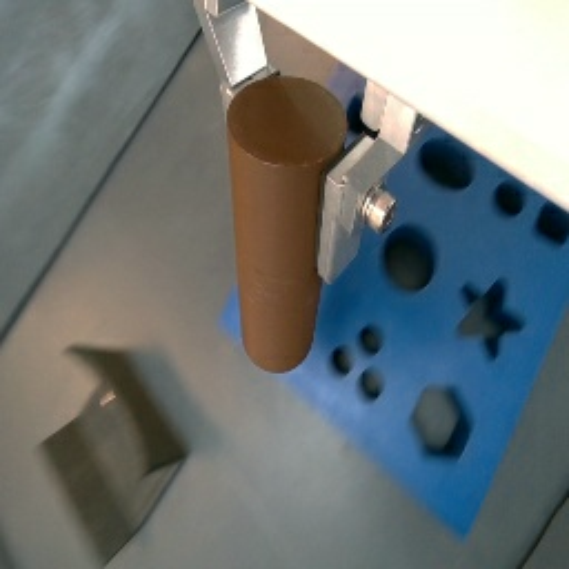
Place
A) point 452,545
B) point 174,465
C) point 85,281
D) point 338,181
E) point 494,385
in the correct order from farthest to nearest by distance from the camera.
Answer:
point 85,281
point 174,465
point 452,545
point 494,385
point 338,181

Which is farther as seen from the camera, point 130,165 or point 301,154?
point 130,165

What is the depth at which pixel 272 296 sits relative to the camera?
5.77 inches

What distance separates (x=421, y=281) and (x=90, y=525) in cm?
36.6

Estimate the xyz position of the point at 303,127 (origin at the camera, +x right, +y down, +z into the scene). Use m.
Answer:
(0.009, -0.040, 0.118)

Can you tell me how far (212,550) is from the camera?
13.33 inches

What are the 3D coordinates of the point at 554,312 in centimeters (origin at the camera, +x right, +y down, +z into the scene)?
(20.2, 1.5, 25.1)

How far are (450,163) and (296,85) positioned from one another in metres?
0.233

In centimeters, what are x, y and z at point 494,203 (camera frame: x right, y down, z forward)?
(18.5, -5.2, 29.4)

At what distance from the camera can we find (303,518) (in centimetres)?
32.2

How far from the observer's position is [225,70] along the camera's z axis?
13.2 cm

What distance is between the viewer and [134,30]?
406 mm

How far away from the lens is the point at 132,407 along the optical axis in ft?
1.092

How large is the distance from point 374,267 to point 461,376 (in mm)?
90

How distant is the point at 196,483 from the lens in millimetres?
352

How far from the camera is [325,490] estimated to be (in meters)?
0.321

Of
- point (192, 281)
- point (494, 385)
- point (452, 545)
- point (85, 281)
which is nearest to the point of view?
point (494, 385)

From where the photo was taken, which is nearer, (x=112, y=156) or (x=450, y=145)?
(x=450, y=145)

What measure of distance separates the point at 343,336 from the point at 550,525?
0.632 feet

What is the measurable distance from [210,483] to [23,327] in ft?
0.952

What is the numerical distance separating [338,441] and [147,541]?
0.214m

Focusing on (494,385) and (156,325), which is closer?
(494,385)

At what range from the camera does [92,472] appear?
365 millimetres
